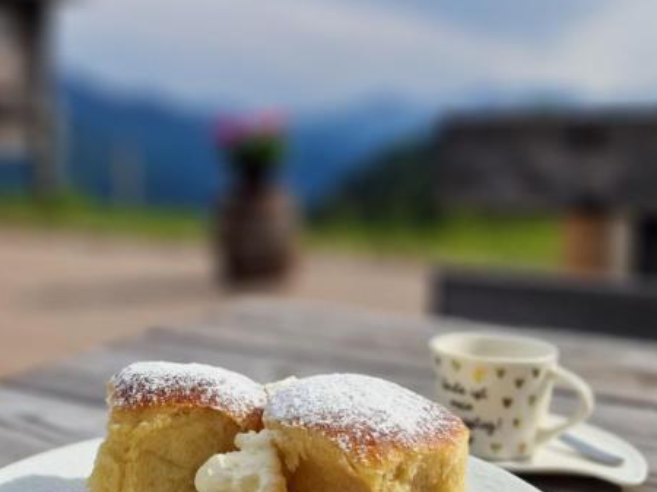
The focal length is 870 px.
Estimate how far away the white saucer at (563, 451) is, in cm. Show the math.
Endpoints: (495, 465), (641, 485)
True size ≈ 8.9 cm
Size in the image = sqrt((641 - 495)^2 + (485 - 465)^2) = 147 px
Distance = focal length * true size / size in the image = 870 * 8.9 / 147 = 52.7 cm
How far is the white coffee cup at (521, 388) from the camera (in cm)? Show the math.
Endpoints: (440, 397), (594, 397)
True size ≈ 9.3 cm
Size in the image = 594 - 440 = 154 px
Distance = focal length * true size / size in the image = 870 * 9.3 / 154 = 52.5 cm
